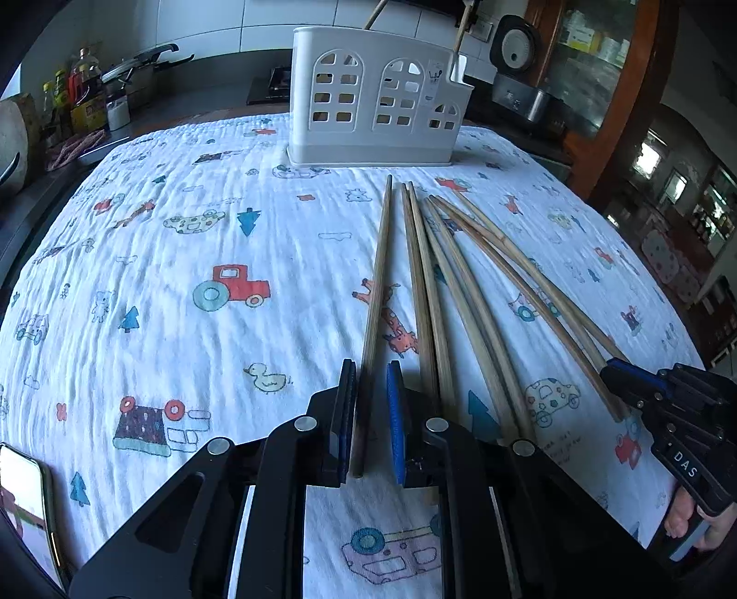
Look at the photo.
(1) how far between the spot at [440, 152] and the spot at [310, 432]
(A) 0.321 m
(B) 0.215 m
Solution: (A) 0.321 m
(2) Can you measure the spot at [443, 63] to the spot at [521, 132]?
(A) 0.824 m
(B) 1.532 m
Solution: (A) 0.824 m
(3) Where along the depth axis is the spot at [433, 173], counting from the camera?
(A) 0.290 m
(B) 0.193 m
(C) 0.438 m
Solution: (A) 0.290 m
(4) camera to the spot at [440, 152] distance pls
(A) 0.495 m
(B) 0.176 m
(C) 0.295 m
Solution: (C) 0.295 m
(5) The spot at [310, 432]: less than 0.05 m from camera?
(A) Yes
(B) No
Solution: (B) No
(6) Find the real distance, not the image one, between the spot at [550, 107] and the spot at [433, 173].
(A) 0.894 m
(B) 1.725 m
Solution: (A) 0.894 m
